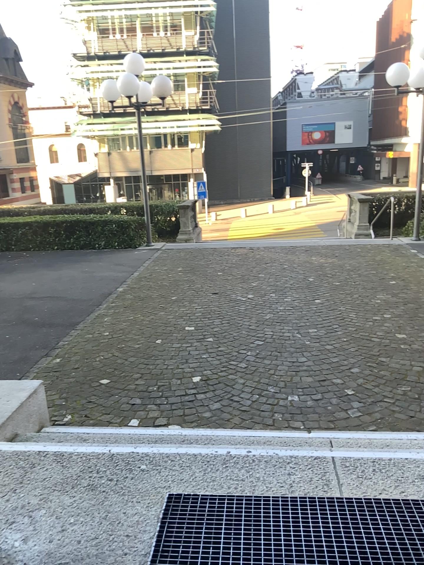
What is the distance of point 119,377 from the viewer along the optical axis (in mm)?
4312

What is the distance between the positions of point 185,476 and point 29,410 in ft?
4.58

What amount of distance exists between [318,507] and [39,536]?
1181 millimetres

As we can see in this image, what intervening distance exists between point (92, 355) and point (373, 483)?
3.31 meters

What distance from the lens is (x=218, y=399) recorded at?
151 inches

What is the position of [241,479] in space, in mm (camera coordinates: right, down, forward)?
(142, 974, 2250)

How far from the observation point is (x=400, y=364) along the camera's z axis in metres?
4.32

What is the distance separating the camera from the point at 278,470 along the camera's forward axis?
231 cm

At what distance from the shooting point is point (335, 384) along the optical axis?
13.2 ft

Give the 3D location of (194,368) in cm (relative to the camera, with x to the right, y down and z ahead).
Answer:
(-16, 88, 445)

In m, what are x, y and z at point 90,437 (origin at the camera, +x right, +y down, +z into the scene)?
(-0.70, 0.93, 2.71)

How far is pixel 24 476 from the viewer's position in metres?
2.34

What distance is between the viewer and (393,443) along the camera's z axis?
2.51 metres

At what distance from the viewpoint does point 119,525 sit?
1987 millimetres

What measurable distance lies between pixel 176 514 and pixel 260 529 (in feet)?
1.20

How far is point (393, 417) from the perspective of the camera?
135 inches
